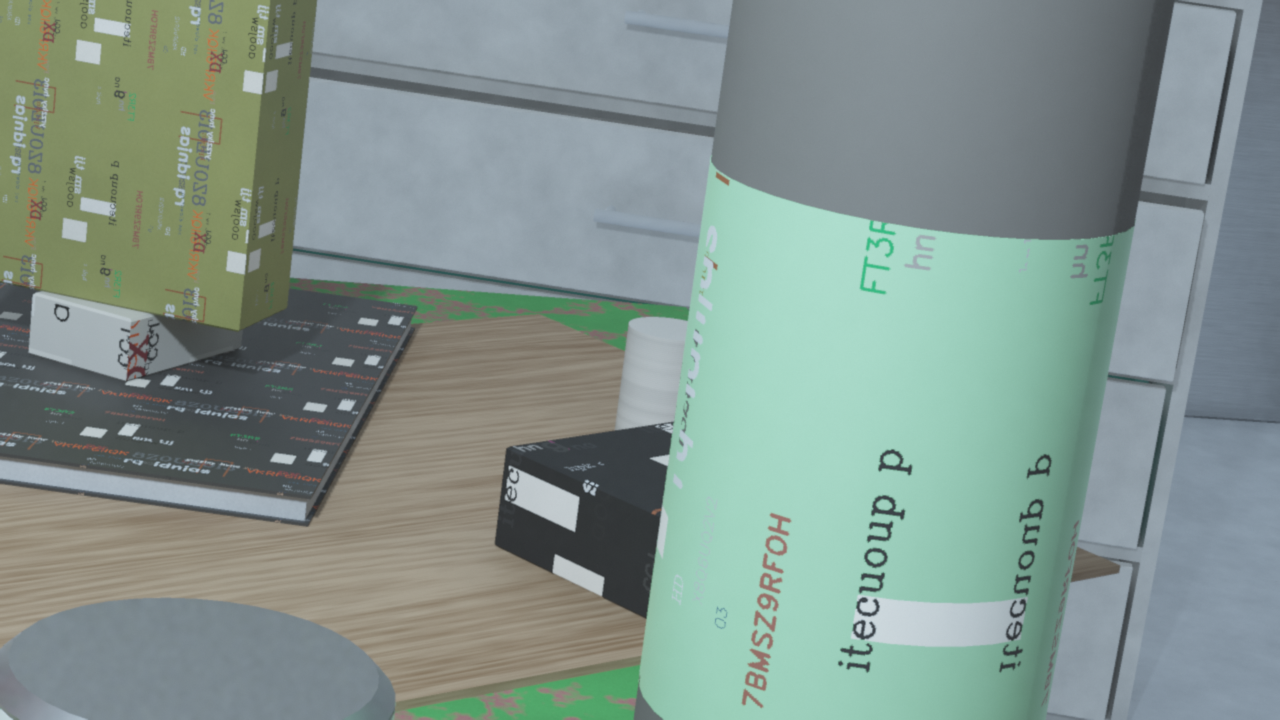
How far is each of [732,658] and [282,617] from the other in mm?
111

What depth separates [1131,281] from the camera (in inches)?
88.33

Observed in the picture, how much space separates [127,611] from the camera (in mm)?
590

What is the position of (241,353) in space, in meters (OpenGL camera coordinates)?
(-0.132, 0.002, -0.895)

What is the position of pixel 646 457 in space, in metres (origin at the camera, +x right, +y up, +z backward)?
(0.002, -0.028, -0.767)

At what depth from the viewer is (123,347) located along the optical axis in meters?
0.84

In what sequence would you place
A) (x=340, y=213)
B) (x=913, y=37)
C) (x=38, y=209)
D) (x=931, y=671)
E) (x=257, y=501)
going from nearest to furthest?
(x=913, y=37) < (x=931, y=671) < (x=257, y=501) < (x=38, y=209) < (x=340, y=213)

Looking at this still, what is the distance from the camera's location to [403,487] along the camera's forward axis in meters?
0.81

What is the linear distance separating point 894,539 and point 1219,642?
2.22 m

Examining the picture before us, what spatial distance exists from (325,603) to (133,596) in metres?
0.05

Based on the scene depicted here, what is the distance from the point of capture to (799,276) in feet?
1.72

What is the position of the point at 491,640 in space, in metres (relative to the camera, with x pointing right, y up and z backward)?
(-0.038, -0.073, -0.698)

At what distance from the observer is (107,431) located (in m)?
0.80

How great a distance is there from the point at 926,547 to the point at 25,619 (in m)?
0.25

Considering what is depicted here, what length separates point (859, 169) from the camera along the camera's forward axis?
514 millimetres

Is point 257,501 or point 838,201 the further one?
point 257,501

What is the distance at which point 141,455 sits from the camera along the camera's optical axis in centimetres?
77.8

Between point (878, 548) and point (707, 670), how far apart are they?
47mm

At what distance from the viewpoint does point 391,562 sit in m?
0.74

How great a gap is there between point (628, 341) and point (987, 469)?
36.6 centimetres

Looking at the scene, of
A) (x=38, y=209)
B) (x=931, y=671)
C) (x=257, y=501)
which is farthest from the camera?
(x=38, y=209)

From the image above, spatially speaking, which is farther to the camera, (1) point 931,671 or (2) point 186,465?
(2) point 186,465
